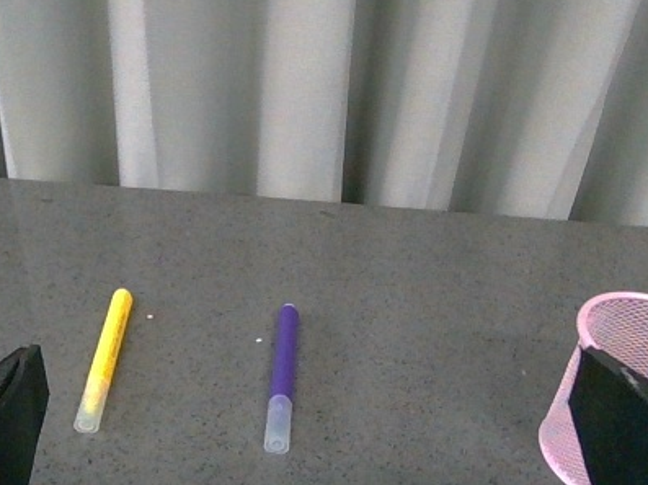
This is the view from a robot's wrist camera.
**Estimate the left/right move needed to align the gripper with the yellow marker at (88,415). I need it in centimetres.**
Estimate: 10.7 cm to the left.

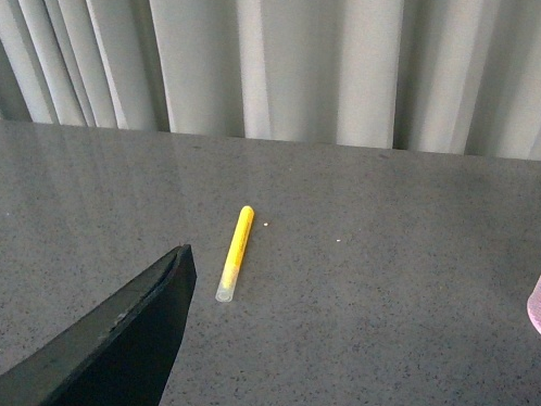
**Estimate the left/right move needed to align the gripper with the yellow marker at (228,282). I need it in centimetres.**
Estimate: 10.2 cm to the left.

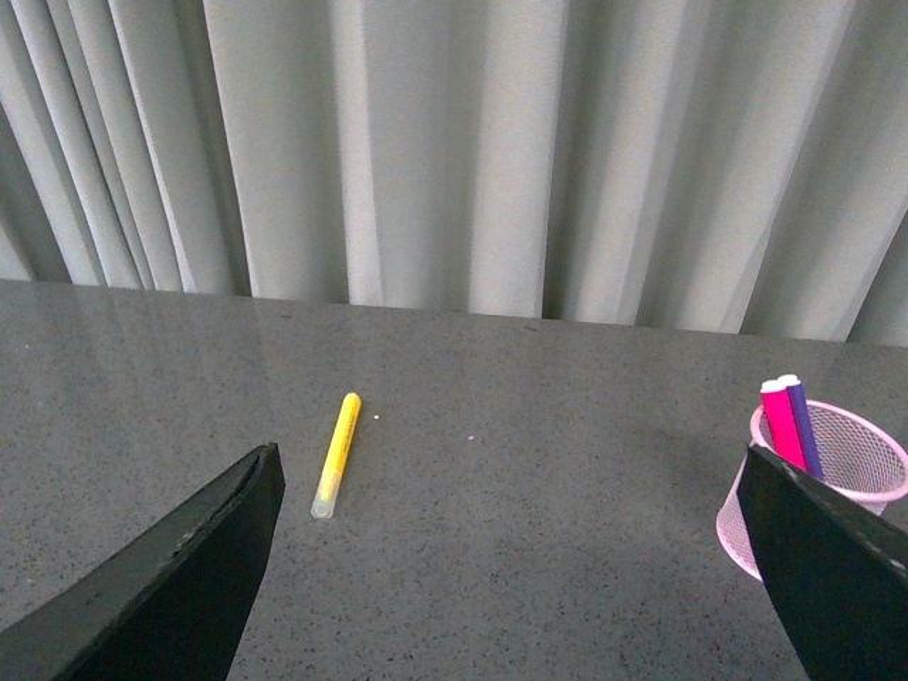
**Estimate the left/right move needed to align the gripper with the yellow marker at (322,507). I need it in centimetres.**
Estimate: 10.4 cm to the left.

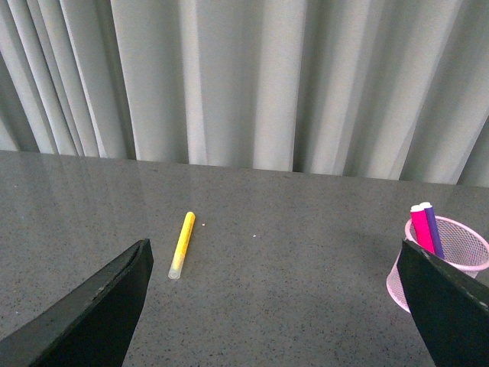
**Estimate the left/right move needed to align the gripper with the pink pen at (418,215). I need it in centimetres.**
Estimate: 18.0 cm to the right.

